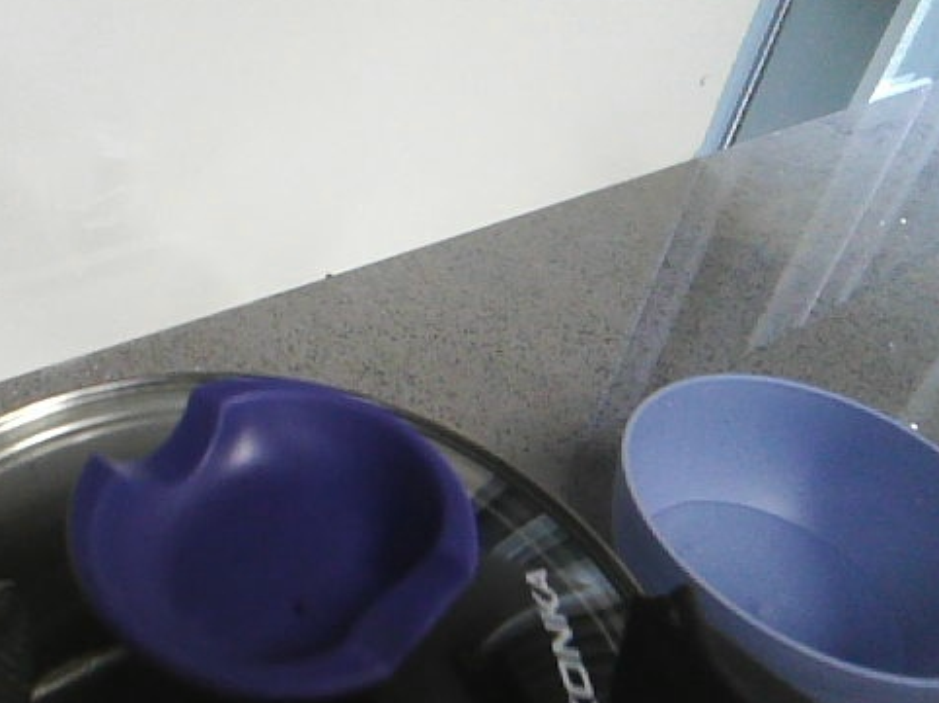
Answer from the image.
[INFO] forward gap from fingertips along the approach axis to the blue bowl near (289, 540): 3.5 cm
